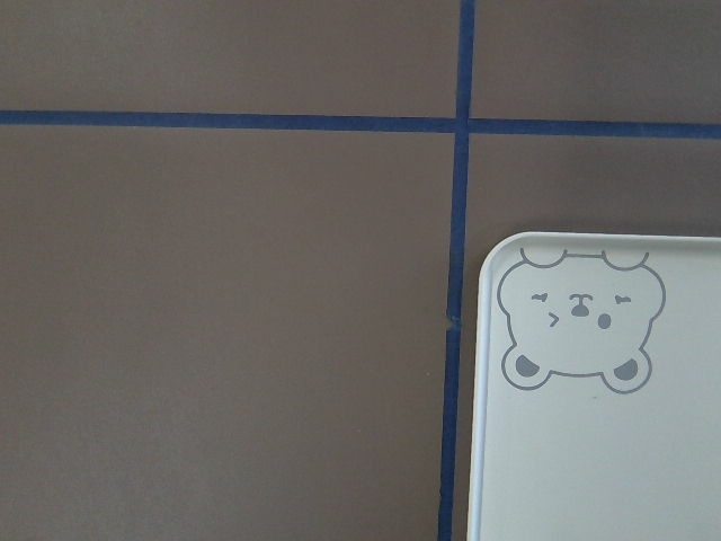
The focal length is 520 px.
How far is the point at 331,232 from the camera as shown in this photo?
0.366 metres

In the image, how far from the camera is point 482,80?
0.353 metres

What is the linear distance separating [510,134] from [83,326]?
33.0cm

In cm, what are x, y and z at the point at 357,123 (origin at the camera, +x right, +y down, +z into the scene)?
(-0.2, -10.3, 35.9)

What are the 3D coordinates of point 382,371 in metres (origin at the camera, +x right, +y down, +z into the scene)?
(0.015, 0.069, 0.372)

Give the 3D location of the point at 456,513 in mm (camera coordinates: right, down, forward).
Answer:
(69, 173, 377)

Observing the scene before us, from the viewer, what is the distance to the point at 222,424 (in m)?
0.380

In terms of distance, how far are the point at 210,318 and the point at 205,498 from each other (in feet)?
0.440

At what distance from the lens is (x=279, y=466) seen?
0.380 meters

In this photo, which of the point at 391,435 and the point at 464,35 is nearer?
the point at 464,35

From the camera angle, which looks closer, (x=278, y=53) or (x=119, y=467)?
(x=278, y=53)

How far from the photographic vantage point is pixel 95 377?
1.251 ft

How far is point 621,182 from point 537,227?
6.3 centimetres

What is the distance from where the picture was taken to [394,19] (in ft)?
1.155

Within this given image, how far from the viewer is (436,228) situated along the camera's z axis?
36.2 cm

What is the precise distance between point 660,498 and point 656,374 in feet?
0.293

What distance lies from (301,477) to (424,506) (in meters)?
0.091

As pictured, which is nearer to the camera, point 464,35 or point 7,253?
point 464,35

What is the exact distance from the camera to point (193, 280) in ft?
1.222

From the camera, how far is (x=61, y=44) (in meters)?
0.363

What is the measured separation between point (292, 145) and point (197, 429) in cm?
21.5
